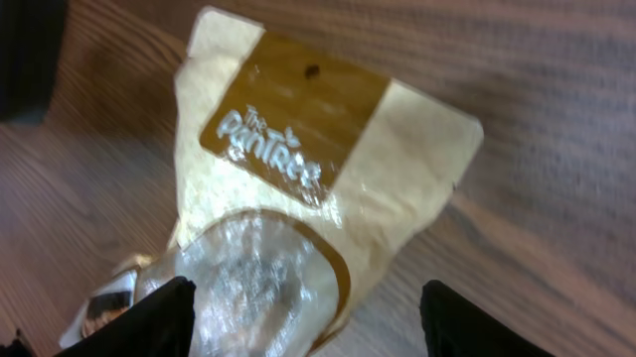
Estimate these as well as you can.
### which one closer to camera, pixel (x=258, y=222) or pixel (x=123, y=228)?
pixel (x=258, y=222)

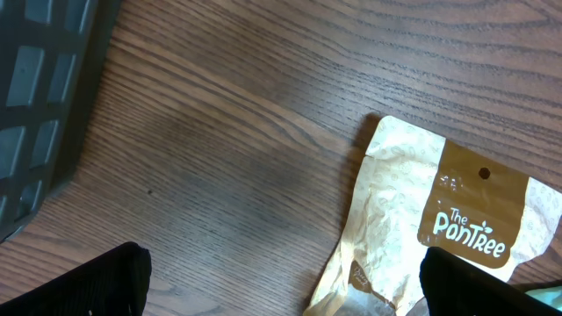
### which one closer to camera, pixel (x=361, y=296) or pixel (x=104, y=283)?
pixel (x=104, y=283)

